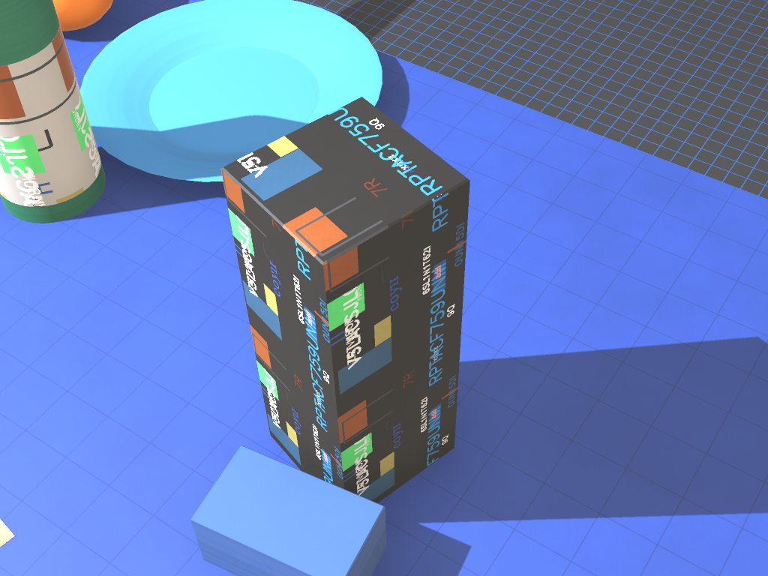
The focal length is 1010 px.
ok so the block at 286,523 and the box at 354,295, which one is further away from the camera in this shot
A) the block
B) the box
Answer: A
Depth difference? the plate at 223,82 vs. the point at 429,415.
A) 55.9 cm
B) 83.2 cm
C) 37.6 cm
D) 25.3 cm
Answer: D
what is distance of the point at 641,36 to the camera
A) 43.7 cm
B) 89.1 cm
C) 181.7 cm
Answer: C
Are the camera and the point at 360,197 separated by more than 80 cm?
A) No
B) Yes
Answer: A
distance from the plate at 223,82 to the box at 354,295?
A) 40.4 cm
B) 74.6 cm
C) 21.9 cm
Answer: A
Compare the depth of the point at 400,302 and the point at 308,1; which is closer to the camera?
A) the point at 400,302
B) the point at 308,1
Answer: A
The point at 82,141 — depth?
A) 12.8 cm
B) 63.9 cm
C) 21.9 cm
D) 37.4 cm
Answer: B
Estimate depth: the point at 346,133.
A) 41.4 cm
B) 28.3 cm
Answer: A
